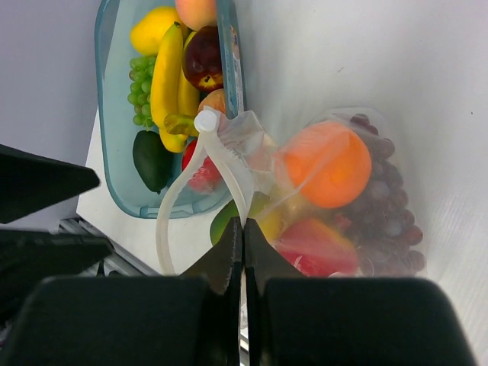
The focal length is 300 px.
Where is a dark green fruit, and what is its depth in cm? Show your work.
Position in the image: (153, 160)
Edge pixels: (135, 137), (167, 181)
Size in pixels = sqrt((167 - 135)^2 + (181 - 137)^2) = 54 px
Real size: about 8.6 cm
Depth = focal length * real size / size in pixels = 300 * 8.6 / 54 = 47.8 cm
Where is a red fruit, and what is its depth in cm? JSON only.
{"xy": [207, 178], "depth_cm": 38.4}
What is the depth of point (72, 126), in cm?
63.2
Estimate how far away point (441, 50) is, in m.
0.312
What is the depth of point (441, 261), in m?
0.316
